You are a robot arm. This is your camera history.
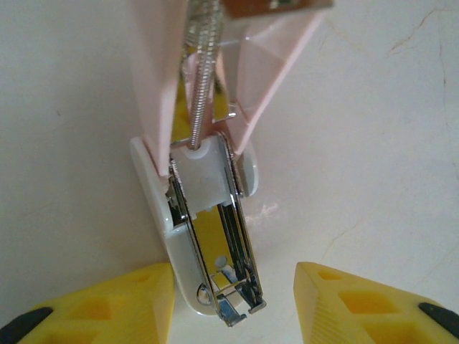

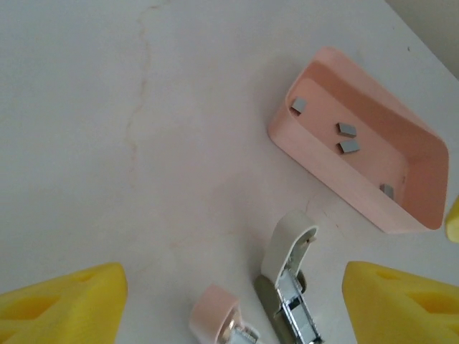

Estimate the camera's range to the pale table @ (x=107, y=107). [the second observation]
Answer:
Depth: 21.7 centimeters.
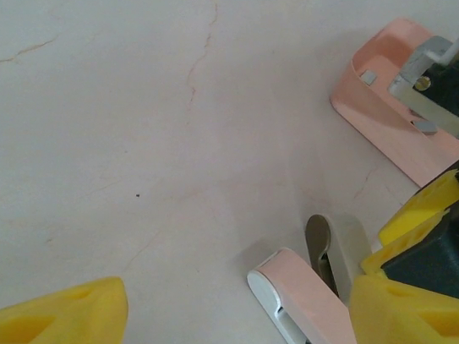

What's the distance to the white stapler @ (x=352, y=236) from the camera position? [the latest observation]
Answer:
20.4 centimeters or so.
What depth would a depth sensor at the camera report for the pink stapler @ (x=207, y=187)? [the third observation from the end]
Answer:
Roughly 7.3 centimeters from the viewpoint.
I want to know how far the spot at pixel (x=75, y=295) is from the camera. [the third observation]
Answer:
I'd estimate 8.0 centimeters.
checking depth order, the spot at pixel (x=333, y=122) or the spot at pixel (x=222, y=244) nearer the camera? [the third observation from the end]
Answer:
The spot at pixel (x=222, y=244), by the look of it.
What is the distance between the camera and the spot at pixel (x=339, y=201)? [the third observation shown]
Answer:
The depth is 24.9 centimeters.
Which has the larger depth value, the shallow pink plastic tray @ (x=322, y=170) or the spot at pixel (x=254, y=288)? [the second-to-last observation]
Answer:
The shallow pink plastic tray @ (x=322, y=170).
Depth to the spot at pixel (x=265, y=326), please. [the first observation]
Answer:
About 11.6 centimeters.
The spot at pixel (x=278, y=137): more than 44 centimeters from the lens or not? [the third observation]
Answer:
no
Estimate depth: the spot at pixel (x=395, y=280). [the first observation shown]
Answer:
About 15.1 centimeters from the camera.
